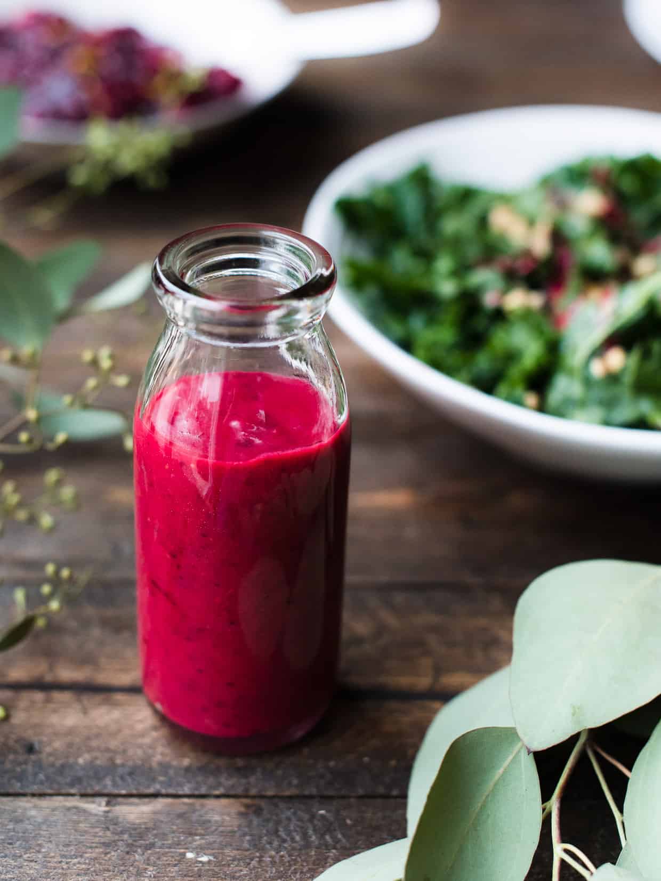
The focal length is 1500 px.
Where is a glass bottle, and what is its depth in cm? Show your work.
Location: (240, 488)
Opposite edges: (240, 752), (244, 228)
Size in pixels = √((244 − 240)² + (752 − 228)²) = 524 px
True size ≈ 13.4 cm
Depth = focal length × true size / size in pixels = 1500 × 13.4 / 524 = 38.4 cm
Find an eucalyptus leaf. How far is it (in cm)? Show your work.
Location: (450, 728)
Opposite edges: (406, 827), (508, 669)
Size in pixels = √((508 − 406)² + (827 − 669)²) = 188 px
True size ≈ 5.1 cm
Depth = focal length × true size / size in pixels = 1500 × 5.1 / 188 = 40.7 cm
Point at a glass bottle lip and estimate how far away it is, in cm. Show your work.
Location: (233, 242)
Opposite edges: (153, 267), (335, 267)
Size in pixels = 335 − 153 = 182 px
True size ≈ 4.6 cm
Depth = focal length × true size / size in pixels = 1500 × 4.6 / 182 = 37.9 cm
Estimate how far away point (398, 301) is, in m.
0.56
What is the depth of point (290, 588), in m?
0.39
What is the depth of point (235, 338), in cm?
36.3
